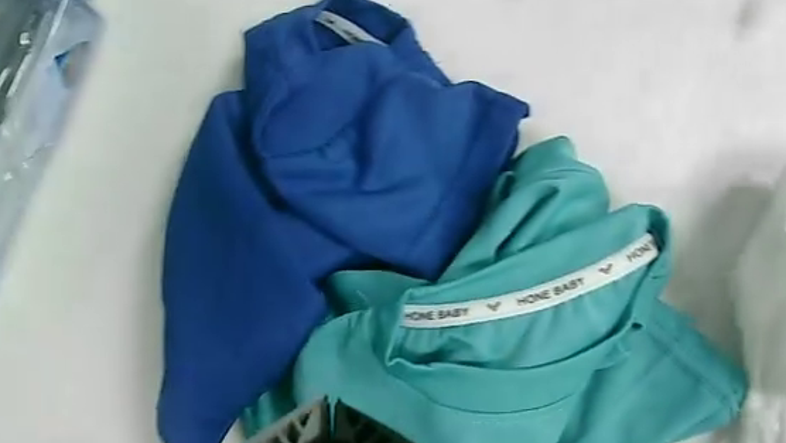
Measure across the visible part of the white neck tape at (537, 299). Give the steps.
Real size: about 10.8 cm
Opposite edges: (408, 327), (658, 253)
Size in pixels = sqrt((658 - 408)^2 + (327 - 253)^2) = 261 px
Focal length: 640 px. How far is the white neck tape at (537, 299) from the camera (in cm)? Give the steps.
Distance from the camera = focal length * real size / size in pixels = 640 * 10.8 / 261 = 26.5 cm
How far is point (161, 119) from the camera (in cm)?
38.5
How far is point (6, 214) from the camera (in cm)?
38.5
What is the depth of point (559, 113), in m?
0.328
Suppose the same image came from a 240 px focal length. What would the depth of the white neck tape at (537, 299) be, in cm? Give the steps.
Distance from the camera = focal length * real size / size in pixels = 240 * 10.8 / 261 = 9.9 cm
